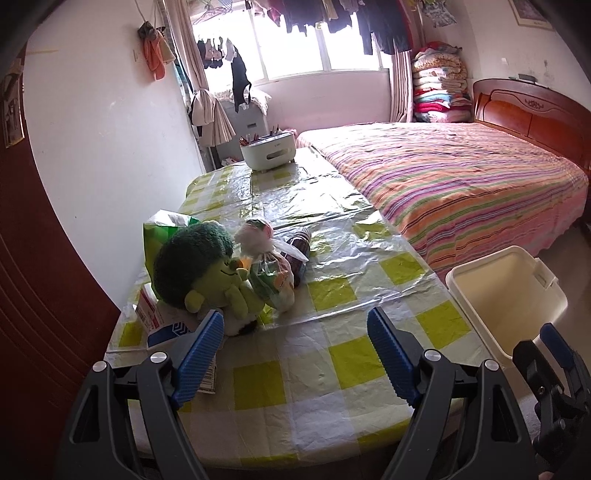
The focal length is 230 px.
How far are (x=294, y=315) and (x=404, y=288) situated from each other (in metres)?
0.151

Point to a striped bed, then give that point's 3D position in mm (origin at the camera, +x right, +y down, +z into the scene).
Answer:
[461,177], at (485, -212, 505)

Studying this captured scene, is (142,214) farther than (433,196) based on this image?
Yes

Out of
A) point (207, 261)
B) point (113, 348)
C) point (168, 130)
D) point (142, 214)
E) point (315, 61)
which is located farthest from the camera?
point (315, 61)

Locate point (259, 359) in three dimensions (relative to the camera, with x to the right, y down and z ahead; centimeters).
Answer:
(-4.1, 12.6, 23.8)

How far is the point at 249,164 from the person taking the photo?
0.826 metres

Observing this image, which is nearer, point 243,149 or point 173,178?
point 243,149

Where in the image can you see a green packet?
[162, 233]

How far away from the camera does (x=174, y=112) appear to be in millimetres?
1141

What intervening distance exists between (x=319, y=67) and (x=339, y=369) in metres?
3.050

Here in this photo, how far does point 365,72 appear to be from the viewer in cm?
214.9

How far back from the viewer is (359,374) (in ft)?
0.661

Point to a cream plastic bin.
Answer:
(509,295)

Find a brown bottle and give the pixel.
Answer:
(293, 262)

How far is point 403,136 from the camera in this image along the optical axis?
1012 millimetres

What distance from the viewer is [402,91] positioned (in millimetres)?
2128

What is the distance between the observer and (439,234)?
432mm

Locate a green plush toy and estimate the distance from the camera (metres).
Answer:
[207, 273], 0.219 metres

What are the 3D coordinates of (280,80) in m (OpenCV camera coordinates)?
(-0.174, -2.023, 2.140)

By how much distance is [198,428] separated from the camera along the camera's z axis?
0.171 m

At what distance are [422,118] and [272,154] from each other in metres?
2.484

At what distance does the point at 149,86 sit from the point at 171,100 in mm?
315

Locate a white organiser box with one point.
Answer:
[267, 151]
